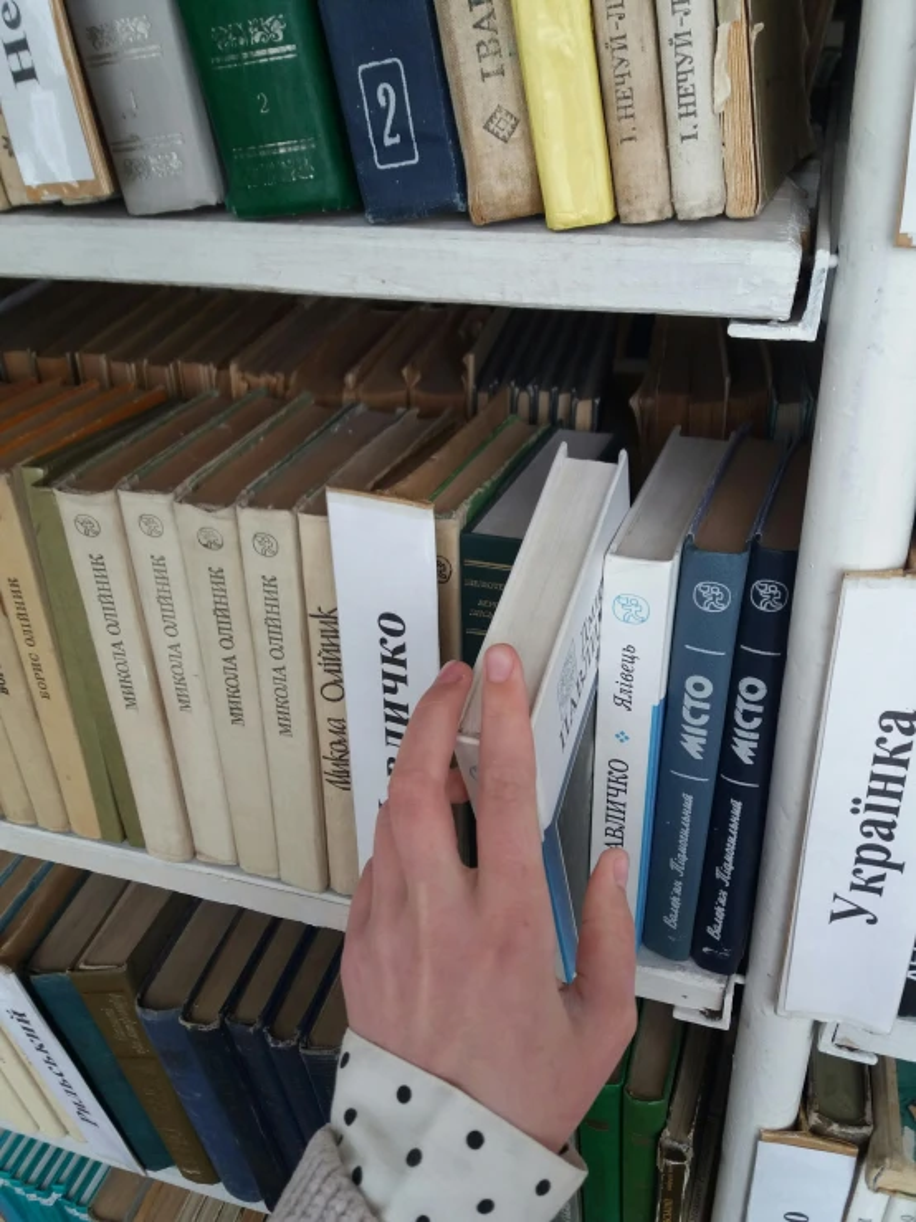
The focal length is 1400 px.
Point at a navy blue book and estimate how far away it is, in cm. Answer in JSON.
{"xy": [703, 687], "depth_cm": 60.3}
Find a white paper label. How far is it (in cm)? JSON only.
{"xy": [381, 634], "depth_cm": 61.5}
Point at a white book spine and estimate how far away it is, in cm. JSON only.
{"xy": [285, 690], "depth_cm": 65.6}
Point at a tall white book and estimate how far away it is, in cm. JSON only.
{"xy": [642, 653], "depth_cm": 59.5}
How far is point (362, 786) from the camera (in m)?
0.663
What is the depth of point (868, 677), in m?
0.540
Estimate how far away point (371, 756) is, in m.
0.651
